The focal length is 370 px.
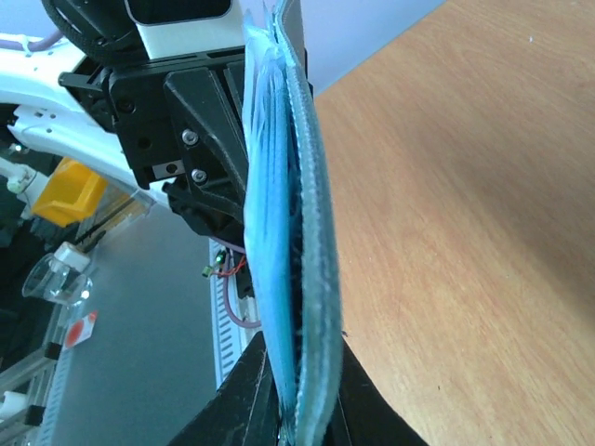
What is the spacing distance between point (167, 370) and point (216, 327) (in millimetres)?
93

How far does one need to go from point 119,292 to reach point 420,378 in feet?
1.870

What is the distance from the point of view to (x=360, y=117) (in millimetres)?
554

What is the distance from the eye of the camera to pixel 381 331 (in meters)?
0.357

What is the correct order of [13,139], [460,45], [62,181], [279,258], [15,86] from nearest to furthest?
[279,258], [15,86], [13,139], [460,45], [62,181]

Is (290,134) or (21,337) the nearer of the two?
(290,134)

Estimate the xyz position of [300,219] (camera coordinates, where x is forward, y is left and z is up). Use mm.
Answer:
(72, -1, 0)

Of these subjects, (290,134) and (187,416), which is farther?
(187,416)

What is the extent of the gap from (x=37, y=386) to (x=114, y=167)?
51.8 centimetres

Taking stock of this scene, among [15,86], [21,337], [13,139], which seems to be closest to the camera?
[15,86]

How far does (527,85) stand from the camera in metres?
0.411

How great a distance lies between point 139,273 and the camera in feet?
2.210

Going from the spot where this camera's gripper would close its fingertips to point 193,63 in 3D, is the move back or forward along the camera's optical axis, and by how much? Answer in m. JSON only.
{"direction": "forward", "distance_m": 0.064}

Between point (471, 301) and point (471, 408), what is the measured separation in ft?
0.287

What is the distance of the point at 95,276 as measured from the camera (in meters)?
0.772

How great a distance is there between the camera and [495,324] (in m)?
0.303

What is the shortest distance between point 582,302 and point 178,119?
31.5 centimetres

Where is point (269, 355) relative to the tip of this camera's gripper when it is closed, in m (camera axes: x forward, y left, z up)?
(-0.027, 0.005, 0.008)

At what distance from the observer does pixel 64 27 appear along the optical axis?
0.178 m

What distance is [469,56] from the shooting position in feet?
1.605

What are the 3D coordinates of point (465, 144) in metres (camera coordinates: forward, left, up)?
(0.417, -0.195, 0.087)

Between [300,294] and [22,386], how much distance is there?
0.876 metres

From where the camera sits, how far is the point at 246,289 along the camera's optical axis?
0.484 meters

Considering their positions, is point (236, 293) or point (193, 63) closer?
point (193, 63)

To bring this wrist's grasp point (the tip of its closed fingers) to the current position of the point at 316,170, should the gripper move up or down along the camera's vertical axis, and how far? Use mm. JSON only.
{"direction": "up", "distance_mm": 44}

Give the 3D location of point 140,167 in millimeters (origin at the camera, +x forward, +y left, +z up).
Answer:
(188, 80, 27)

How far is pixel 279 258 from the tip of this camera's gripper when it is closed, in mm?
38
